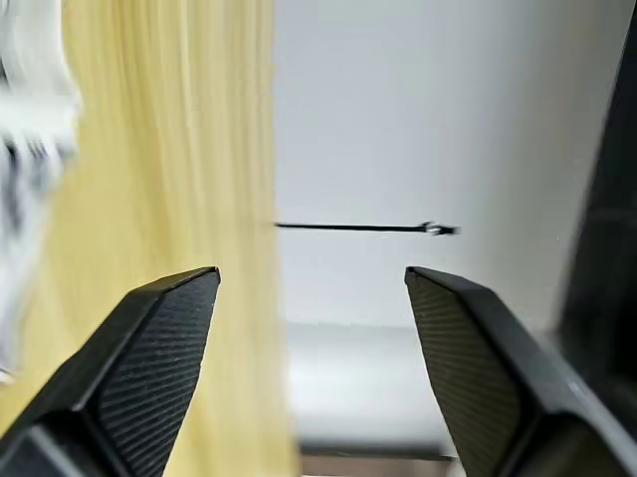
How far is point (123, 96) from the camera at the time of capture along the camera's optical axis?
19.7 centimetres

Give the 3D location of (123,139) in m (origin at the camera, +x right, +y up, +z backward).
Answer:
(-0.129, 0.078, -0.202)

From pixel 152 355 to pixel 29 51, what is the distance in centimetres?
15.8

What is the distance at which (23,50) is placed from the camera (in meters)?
0.126

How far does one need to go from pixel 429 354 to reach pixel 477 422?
2.4 centimetres

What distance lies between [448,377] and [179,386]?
66 mm

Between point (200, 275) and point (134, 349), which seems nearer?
point (134, 349)

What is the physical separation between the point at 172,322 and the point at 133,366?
0.044ft

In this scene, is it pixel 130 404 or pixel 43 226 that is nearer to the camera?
pixel 130 404

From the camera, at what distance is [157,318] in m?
0.065

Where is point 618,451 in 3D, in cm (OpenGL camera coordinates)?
(4.2, -2.7, -4.0)

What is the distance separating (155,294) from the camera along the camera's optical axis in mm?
69

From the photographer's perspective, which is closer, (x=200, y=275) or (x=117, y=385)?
(x=117, y=385)

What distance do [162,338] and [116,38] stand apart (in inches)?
8.27

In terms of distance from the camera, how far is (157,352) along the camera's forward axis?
65 mm

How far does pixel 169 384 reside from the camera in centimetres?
7.0

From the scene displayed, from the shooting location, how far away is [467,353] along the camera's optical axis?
0.065 m

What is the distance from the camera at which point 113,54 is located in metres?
0.183

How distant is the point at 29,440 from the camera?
0.045 m

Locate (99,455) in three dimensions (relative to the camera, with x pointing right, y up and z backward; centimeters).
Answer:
(-3.9, -3.6, -5.4)

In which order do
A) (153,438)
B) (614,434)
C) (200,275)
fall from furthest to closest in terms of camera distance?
(200,275) → (153,438) → (614,434)

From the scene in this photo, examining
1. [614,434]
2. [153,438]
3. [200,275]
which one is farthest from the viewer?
[200,275]
